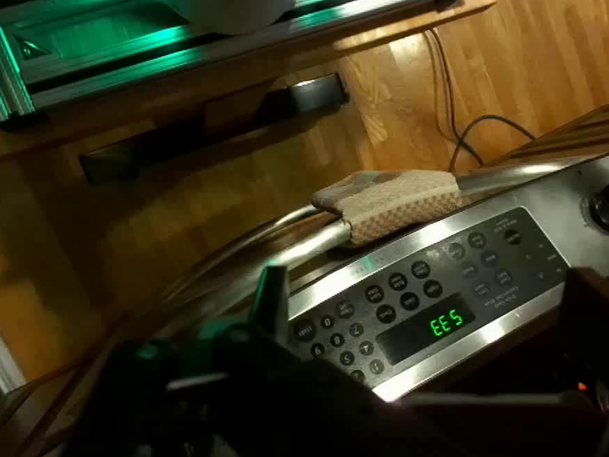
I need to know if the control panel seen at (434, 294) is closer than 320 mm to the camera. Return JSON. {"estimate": false}
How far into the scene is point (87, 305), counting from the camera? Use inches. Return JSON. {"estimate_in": 44.2}
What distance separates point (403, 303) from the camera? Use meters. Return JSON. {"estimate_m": 0.472}
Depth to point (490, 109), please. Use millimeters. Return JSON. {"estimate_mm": 1368}
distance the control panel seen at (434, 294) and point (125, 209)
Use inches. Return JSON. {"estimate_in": 33.1}
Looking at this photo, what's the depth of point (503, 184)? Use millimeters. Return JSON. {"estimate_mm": 541}
